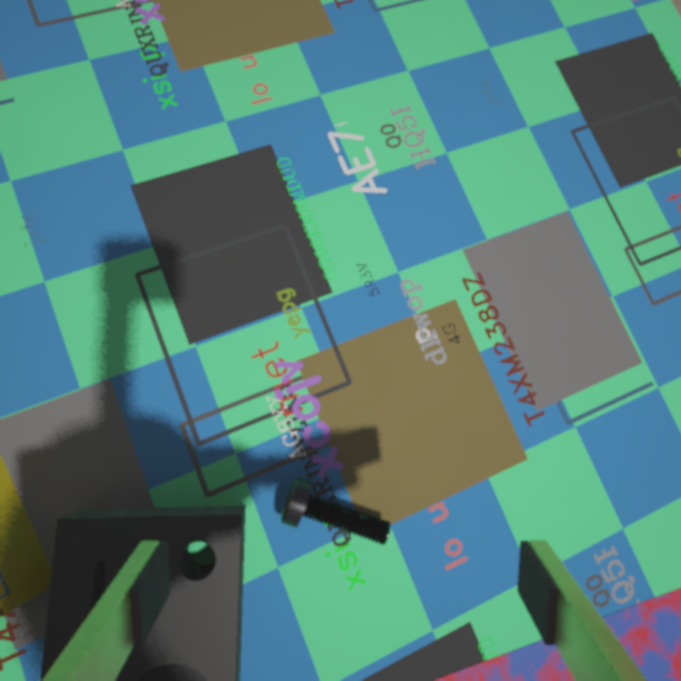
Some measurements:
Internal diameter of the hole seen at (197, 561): 16 mm
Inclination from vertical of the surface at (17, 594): 37 degrees
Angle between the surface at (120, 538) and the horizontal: 0 degrees
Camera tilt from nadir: 13 degrees
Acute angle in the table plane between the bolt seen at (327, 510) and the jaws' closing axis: 20 degrees
